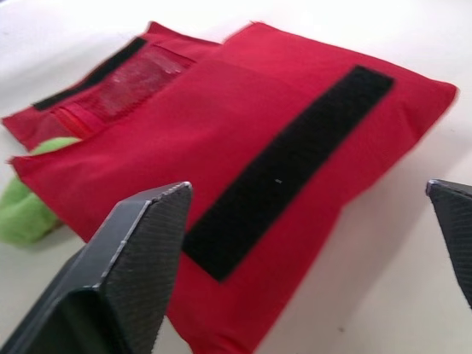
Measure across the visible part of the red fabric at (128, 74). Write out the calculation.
True span ~ 17.4 cm
Edges: (22, 143), (188, 37)
Apparent span = sqrt((188 - 22)**2 + (143 - 37)**2) = 197 px
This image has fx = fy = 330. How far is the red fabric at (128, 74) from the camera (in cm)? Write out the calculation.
Depth = focal length * true span / apparent span = 330 * 17.4 / 197 = 29.1 cm
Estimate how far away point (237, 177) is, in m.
0.144
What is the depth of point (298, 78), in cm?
17.6
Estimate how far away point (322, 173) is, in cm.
14.2
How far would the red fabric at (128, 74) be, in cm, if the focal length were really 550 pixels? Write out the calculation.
Depth = focal length * true span / apparent span = 550 * 17.4 / 197 = 48.6 cm
